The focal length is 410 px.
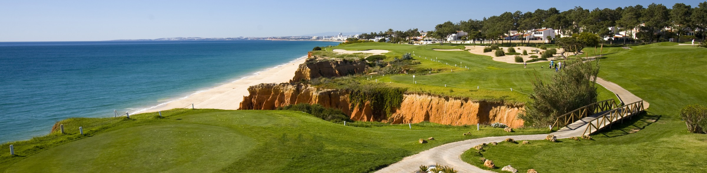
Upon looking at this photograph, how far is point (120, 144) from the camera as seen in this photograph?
14.9m

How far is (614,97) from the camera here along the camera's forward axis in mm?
26656

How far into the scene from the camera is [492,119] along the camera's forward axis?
1062 inches

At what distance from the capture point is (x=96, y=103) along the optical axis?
147 ft

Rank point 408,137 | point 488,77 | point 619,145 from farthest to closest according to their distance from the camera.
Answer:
point 488,77
point 408,137
point 619,145

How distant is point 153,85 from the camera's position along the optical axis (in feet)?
201

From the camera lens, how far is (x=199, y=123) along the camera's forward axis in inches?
768

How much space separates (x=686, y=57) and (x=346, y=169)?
46.1m

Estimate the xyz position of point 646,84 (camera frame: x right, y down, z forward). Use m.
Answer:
(21.84, -0.15, 30.73)

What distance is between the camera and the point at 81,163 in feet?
41.7

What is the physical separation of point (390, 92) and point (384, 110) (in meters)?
1.58

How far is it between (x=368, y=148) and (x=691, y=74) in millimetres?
32679

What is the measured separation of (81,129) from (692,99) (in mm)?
33534

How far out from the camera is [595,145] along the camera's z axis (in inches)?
632

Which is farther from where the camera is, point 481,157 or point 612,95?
point 612,95

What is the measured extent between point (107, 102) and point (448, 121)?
38.1m

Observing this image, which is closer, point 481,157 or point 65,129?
point 481,157

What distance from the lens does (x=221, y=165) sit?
12.8 meters

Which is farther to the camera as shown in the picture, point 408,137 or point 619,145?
point 408,137

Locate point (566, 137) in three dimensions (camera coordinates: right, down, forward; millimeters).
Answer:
(9002, 2156, 17438)

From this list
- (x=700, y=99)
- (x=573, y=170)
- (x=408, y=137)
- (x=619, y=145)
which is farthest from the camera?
(x=700, y=99)

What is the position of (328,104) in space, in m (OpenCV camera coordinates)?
(-2.08, 1.49, 34.09)

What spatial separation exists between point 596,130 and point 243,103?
1060 inches
